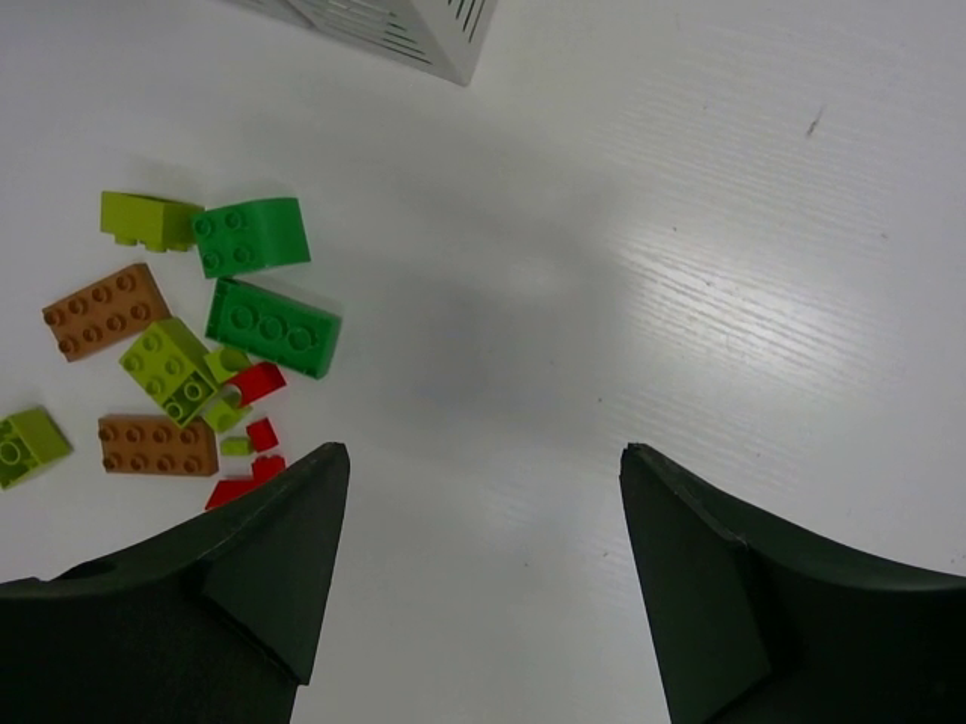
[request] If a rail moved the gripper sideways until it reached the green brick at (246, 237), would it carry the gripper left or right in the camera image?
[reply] Left.
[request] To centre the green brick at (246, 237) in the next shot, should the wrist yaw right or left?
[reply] Left.
